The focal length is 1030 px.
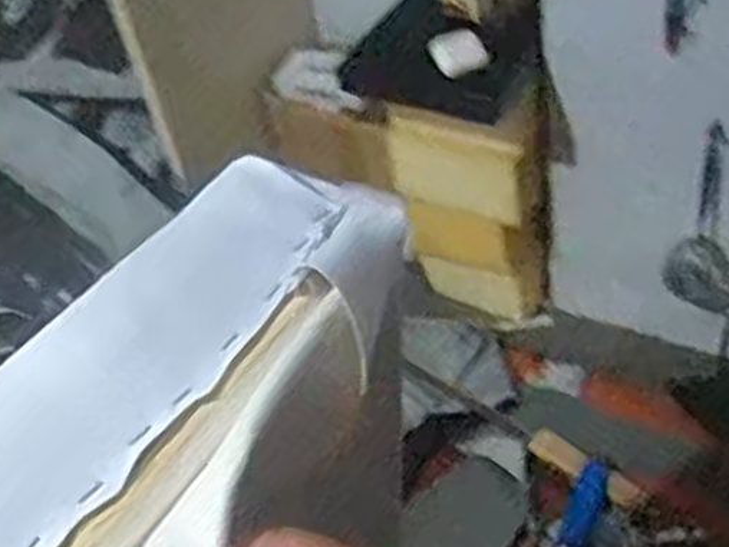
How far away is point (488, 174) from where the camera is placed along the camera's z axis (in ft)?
3.298

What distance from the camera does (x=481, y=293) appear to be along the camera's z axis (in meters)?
1.119

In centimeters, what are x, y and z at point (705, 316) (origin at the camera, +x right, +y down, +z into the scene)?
(35.2, 4.5, 103.6)

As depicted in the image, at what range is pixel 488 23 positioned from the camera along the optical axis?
3.057 feet

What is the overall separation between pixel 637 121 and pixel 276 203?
55.2cm

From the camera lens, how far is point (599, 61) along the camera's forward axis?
90.0 centimetres

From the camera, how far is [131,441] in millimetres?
367

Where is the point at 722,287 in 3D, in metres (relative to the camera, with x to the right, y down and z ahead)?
(0.350, 0.015, 0.981)

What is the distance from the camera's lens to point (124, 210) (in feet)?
3.939

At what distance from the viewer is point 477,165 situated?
100.5 centimetres

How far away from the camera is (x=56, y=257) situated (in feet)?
3.979

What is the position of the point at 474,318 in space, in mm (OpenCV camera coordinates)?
(122, 50, 1116)

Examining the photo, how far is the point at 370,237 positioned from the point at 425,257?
26.82 inches

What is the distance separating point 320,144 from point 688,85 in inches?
21.41

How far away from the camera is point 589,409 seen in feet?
3.409

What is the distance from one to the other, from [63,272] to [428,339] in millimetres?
439
